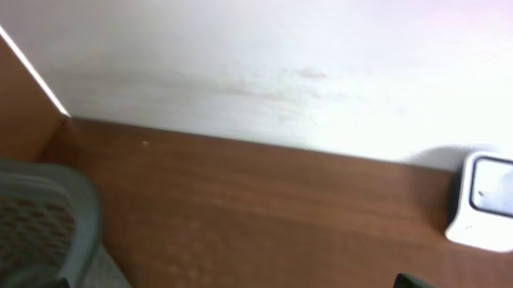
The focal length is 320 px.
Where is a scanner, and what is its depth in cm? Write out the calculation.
Pixel: (490, 199)
Opposite edges: (487, 250), (497, 154)
Size in pixels = sqrt((497 - 487)^2 + (250 - 154)^2) = 97 px
True size ≈ 14.4 cm
Distance = focal length * true size / size in pixels = 320 * 14.4 / 97 = 47.5 cm
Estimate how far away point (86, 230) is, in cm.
24.2
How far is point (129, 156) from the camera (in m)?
0.65
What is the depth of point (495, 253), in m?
0.48
